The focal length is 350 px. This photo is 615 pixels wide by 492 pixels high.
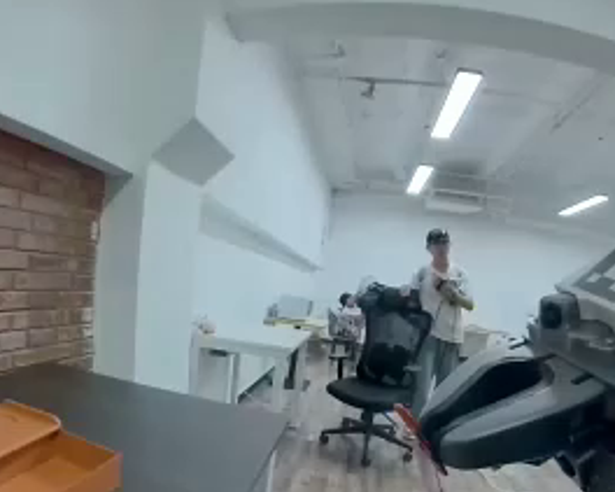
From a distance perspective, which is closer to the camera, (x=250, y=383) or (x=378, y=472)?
(x=378, y=472)

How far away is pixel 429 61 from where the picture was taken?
3.15m

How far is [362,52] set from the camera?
311.0cm

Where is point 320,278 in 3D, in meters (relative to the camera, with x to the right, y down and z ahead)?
(0.211, 0.521, 5.708)

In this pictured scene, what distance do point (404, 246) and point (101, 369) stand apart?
5201 mm

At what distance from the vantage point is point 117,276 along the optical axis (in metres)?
1.18

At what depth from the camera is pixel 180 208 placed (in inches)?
57.10

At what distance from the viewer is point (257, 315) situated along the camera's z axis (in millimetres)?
3342

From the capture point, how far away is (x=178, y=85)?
1.23 metres

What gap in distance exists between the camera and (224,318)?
2587 millimetres

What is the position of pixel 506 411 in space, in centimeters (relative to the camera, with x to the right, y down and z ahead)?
(11.4, 8.7, 17.0)

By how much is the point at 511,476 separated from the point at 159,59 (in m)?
3.08

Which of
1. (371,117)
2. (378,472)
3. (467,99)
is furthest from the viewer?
(371,117)

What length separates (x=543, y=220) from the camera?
224.69 inches

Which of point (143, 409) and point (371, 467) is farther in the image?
point (371, 467)

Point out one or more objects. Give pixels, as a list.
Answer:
- person [441,280]

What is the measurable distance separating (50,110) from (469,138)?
474.6cm

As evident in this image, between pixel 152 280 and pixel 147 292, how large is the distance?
0.167 feet
